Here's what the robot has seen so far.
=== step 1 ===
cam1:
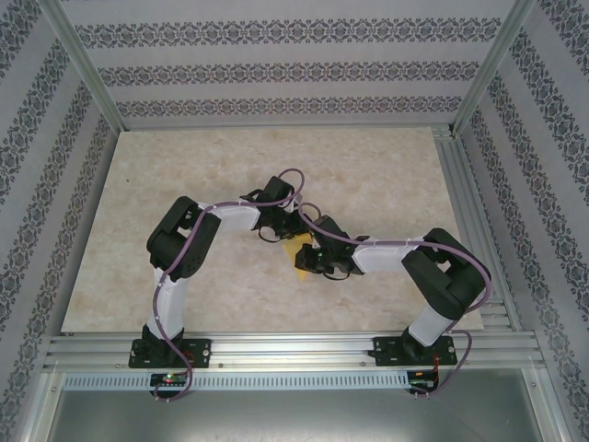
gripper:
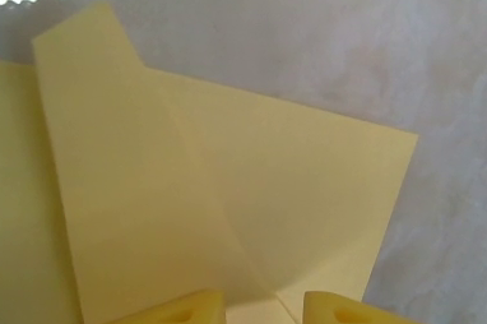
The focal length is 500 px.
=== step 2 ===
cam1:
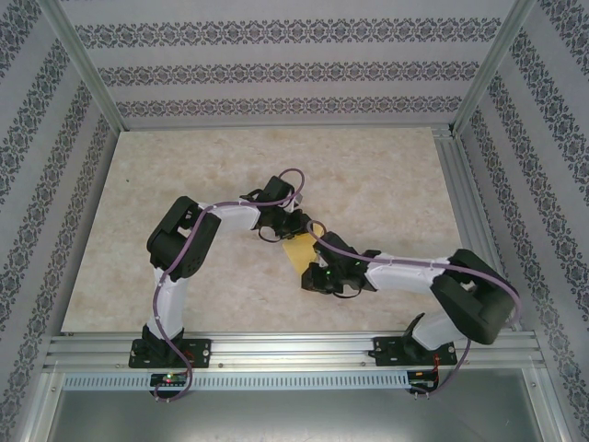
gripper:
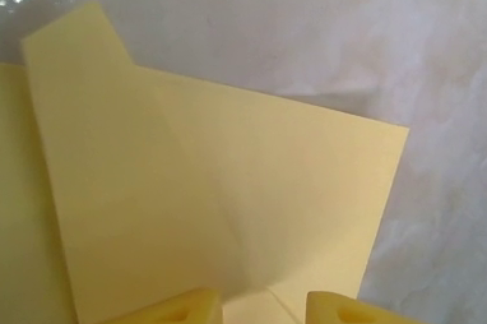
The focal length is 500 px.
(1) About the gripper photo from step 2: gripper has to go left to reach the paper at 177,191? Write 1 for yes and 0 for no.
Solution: 1
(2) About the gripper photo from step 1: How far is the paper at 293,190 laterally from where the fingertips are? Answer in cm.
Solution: right 0.6 cm
